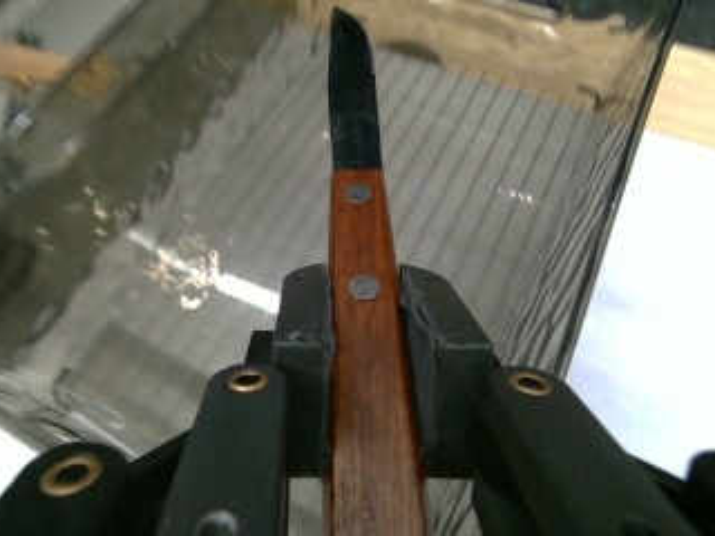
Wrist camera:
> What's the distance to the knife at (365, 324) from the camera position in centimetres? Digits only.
8.7
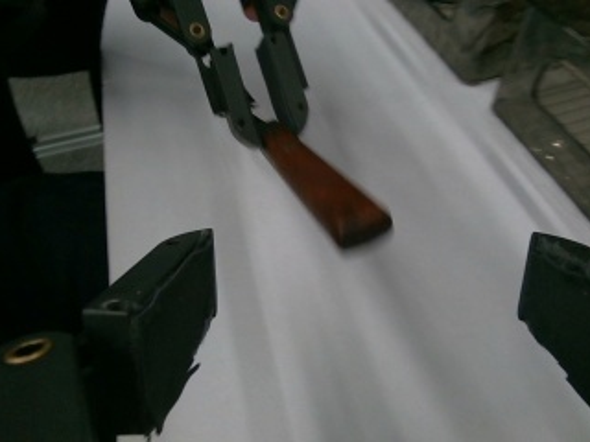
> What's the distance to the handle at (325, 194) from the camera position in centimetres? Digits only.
15.5
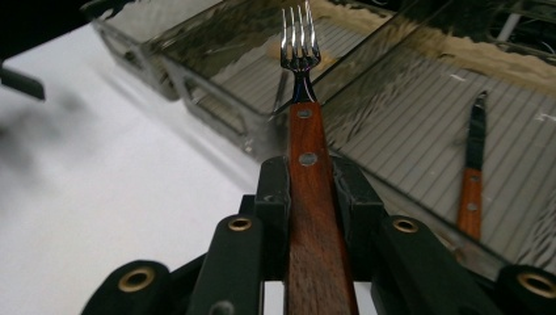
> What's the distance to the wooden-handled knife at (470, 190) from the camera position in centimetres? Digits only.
21.9
